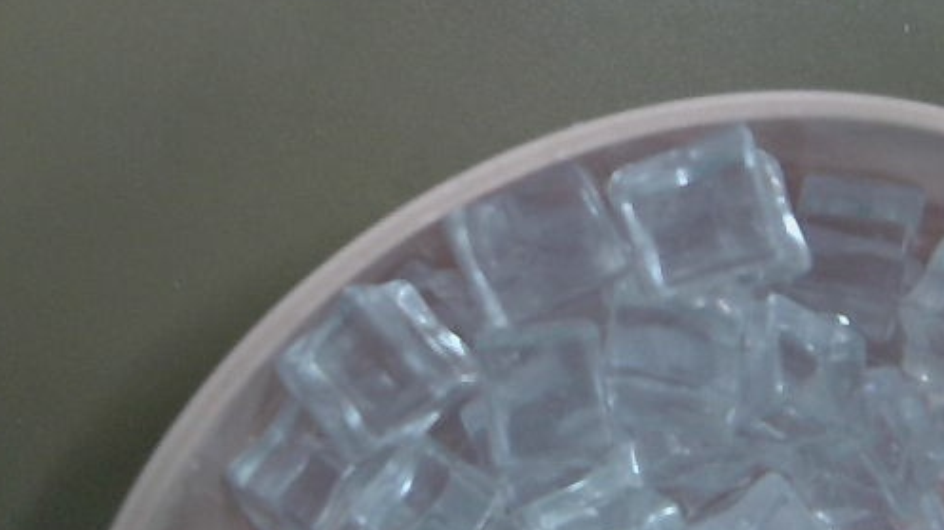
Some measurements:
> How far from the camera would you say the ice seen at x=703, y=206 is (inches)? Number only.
7
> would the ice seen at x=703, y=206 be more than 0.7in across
yes
